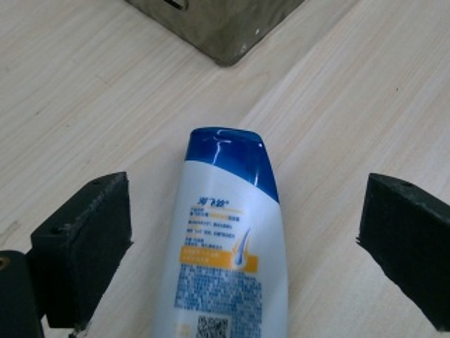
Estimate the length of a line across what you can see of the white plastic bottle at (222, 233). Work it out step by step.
Real size ≈ 5.3 cm
Edge pixels: (170, 233), (281, 233)
Apparent size = 281 − 170 = 111 px
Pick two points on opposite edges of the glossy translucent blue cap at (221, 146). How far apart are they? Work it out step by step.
Real size ≈ 4.7 cm
Edge pixels: (191, 133), (272, 170)
Apparent size = √((272 − 191)² + (170 − 133)²) = 89 px
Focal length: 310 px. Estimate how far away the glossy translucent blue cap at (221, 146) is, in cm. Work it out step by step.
Depth = focal length × real size ÷ apparent size = 310 × 4.7 ÷ 89 = 16.4 cm
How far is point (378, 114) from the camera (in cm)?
19.9
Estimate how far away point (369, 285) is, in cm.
16.1
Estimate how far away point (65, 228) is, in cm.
6.5
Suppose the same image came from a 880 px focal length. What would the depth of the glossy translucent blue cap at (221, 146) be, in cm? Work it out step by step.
Depth = focal length × real size ÷ apparent size = 880 × 4.7 ÷ 89 = 46.5 cm
